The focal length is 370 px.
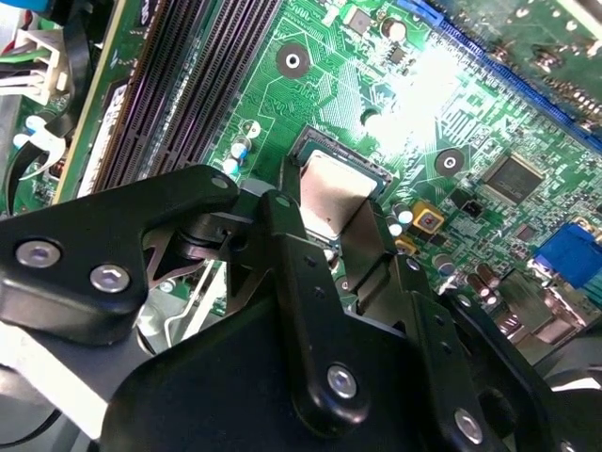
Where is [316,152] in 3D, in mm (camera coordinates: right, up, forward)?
(6, 28, 144)

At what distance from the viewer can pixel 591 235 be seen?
6.52 inches

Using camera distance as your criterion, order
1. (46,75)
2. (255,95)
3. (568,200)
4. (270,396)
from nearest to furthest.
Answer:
(270,396)
(46,75)
(255,95)
(568,200)

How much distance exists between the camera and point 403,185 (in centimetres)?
15.9

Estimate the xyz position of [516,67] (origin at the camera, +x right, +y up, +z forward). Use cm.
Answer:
(6.6, 4.8, 11.3)

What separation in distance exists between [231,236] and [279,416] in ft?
0.189

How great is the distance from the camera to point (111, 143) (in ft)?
0.457

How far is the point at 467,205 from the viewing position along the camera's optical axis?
0.506 ft

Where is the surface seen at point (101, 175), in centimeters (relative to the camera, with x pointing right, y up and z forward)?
(-7.9, 1.9, 14.6)

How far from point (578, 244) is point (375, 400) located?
5.54 inches

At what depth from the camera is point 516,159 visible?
152mm

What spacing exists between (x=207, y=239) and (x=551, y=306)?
0.505 feet

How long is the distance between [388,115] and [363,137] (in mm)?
12

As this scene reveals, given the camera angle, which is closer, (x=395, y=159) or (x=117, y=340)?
(x=117, y=340)

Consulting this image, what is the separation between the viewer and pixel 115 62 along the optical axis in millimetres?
104

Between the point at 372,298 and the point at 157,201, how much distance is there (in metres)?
0.074

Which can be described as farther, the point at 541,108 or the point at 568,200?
the point at 568,200

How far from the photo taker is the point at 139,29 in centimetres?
10.9

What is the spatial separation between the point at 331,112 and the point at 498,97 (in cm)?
6.3

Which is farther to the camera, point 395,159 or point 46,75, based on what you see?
point 395,159

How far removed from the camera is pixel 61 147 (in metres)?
0.131

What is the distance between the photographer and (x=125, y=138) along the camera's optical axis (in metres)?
0.139

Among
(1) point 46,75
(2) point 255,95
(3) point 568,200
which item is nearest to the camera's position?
(1) point 46,75
